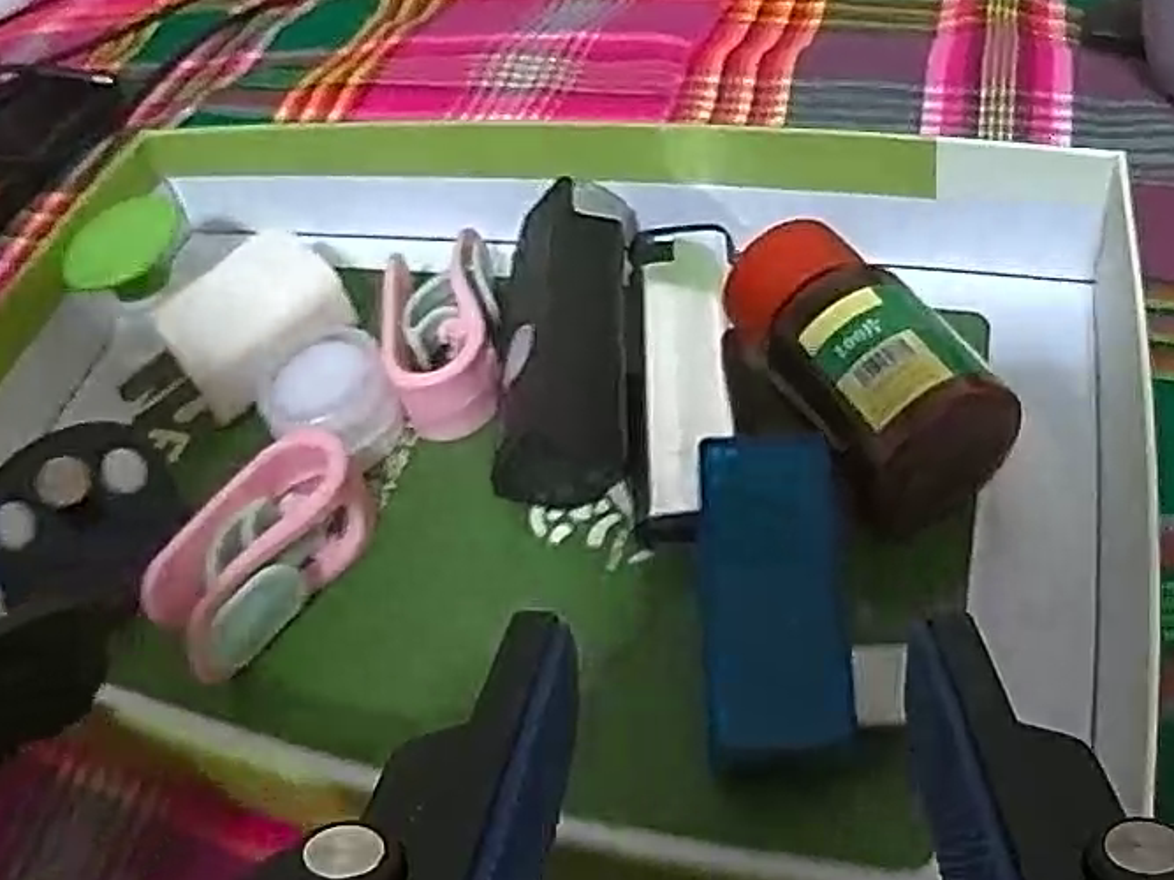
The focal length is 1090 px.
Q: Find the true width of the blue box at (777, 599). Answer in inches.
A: roughly 0.9 in
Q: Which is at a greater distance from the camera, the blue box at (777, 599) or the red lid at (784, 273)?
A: The red lid is more distant.
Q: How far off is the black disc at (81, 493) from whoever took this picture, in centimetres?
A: Close to 18.2 cm.
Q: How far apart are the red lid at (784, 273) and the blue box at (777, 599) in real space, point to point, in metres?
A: Estimated: 0.062 m.
